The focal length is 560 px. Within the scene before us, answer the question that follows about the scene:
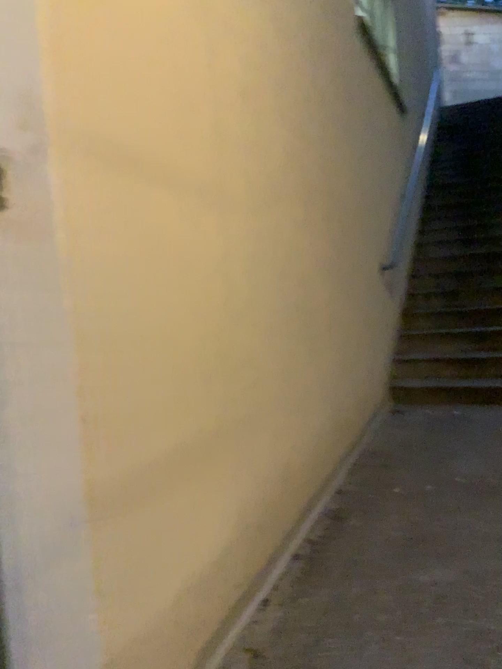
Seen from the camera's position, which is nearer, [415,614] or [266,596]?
[415,614]

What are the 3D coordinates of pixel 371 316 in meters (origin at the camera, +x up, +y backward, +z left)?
(0.07, -3.69, -0.80)

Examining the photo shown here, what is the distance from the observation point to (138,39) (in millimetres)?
1278

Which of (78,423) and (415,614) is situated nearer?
(78,423)

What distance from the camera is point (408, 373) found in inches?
173

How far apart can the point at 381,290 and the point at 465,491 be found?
6.83 feet

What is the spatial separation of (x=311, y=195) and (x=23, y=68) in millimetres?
1601

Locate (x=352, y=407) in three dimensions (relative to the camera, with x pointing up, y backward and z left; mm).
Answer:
(-440, -3072, -563)

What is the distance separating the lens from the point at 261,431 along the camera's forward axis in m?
1.84

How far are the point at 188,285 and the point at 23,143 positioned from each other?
520 millimetres

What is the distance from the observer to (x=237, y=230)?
1.75m

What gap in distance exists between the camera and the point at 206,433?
1.49 meters

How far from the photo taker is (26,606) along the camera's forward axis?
1.10 m

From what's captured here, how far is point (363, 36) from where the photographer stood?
4.03 meters

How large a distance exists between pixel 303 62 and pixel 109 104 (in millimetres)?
1596

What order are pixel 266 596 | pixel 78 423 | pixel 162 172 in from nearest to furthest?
pixel 78 423
pixel 162 172
pixel 266 596

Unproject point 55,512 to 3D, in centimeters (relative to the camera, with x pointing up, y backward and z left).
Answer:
(-36, -108, 37)

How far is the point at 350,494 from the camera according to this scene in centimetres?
247

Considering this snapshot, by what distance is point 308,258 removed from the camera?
2.41 meters

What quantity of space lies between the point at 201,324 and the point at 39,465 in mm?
558

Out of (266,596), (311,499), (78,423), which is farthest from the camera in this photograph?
(311,499)

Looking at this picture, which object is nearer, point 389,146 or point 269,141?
point 269,141

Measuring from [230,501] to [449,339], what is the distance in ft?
11.9
